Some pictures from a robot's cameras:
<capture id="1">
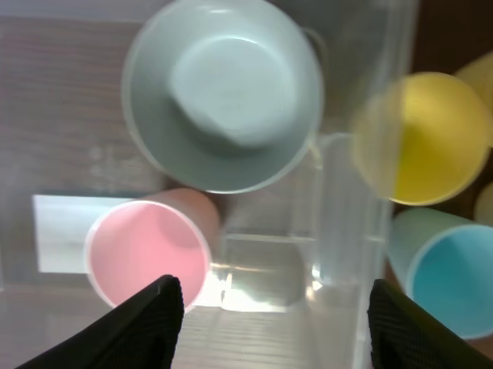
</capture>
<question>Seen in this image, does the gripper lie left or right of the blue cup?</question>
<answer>left</answer>
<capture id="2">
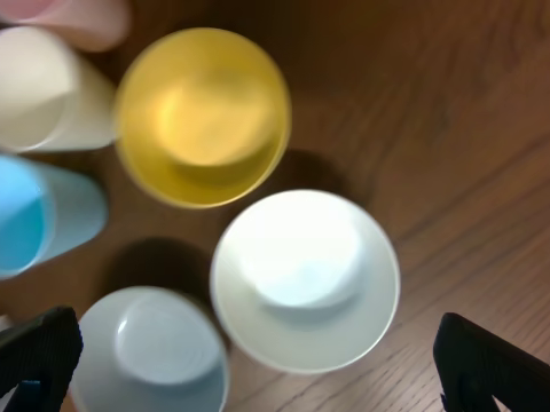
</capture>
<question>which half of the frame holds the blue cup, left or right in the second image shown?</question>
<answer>left</answer>
